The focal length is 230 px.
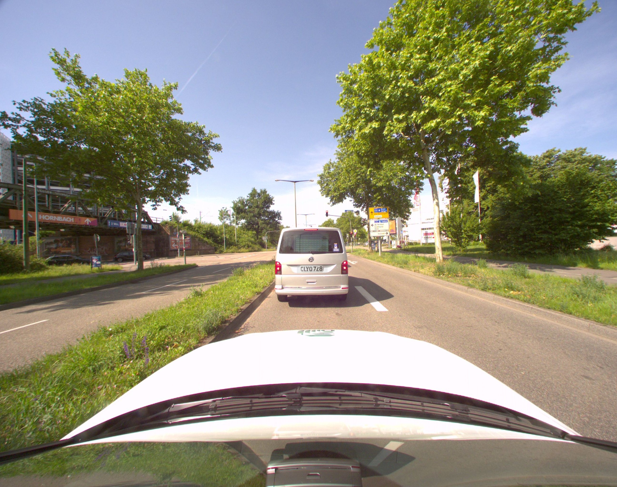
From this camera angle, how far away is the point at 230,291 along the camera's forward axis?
6.26 metres

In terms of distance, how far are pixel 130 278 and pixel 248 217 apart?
67.0 m

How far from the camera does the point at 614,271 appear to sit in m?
9.27

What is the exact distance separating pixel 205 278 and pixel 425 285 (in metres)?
10.2

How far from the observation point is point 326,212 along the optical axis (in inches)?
1249

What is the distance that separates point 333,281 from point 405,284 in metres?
4.14

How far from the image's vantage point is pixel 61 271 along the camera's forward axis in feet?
58.2

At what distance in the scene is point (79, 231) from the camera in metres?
38.9

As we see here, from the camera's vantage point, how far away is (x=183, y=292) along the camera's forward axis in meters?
8.14

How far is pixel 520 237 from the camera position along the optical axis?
14.3m

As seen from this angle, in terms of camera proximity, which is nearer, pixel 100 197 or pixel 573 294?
pixel 573 294

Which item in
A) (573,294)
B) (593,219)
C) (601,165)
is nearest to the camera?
(573,294)

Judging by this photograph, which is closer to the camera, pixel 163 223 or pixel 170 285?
pixel 170 285

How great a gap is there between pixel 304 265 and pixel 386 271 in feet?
26.5

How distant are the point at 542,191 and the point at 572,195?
132 cm

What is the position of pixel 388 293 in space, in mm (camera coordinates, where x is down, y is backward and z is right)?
(1511, -6933, 2277)

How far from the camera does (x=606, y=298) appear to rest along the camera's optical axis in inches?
170

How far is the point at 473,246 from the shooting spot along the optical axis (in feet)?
91.9

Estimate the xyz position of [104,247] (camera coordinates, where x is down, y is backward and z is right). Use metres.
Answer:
(0.85, -39.88, -36.06)

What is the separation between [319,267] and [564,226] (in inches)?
611

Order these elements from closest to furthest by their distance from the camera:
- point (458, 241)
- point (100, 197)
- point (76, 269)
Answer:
point (100, 197) → point (76, 269) → point (458, 241)

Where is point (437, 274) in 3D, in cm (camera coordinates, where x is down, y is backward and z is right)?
(129, -930, 503)

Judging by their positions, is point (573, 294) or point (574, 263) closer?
point (573, 294)
